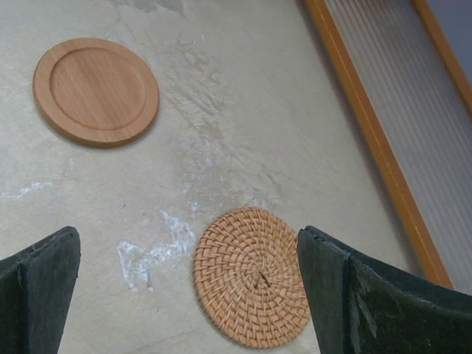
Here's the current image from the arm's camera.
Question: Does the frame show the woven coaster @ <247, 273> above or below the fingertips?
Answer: Below.

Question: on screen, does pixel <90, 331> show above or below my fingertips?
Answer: Below.

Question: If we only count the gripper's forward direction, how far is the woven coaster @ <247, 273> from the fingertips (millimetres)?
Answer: ~40 mm.

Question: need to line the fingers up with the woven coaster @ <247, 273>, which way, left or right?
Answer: Right.

